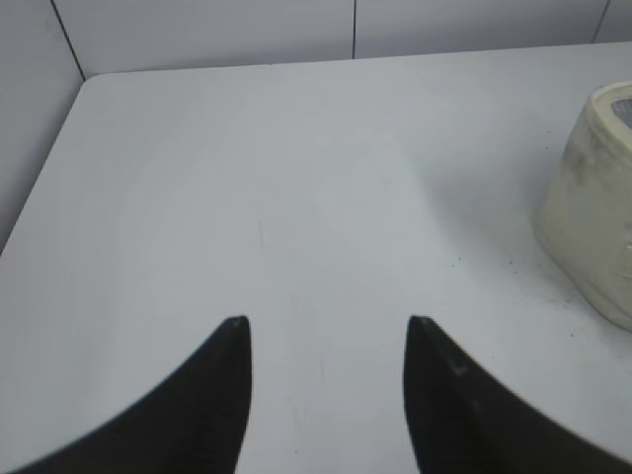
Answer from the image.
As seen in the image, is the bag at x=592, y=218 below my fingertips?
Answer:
no
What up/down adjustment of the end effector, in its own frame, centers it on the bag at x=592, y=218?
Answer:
down by 0.058 m
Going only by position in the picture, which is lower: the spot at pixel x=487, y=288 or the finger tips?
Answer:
the finger tips
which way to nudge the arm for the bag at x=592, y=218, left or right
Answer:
right
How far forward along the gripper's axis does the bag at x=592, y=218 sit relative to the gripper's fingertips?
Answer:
0.256 m
